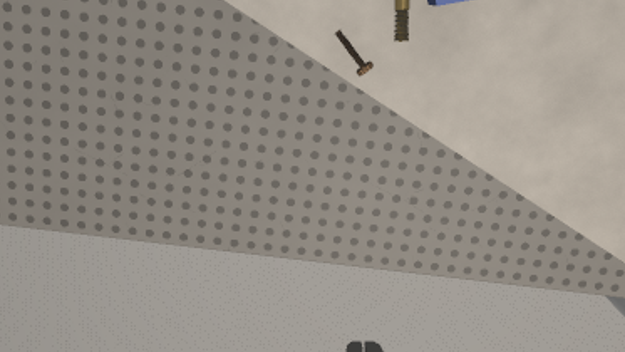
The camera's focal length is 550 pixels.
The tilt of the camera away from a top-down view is 20 deg.
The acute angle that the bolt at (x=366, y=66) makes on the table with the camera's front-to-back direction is 36 deg.
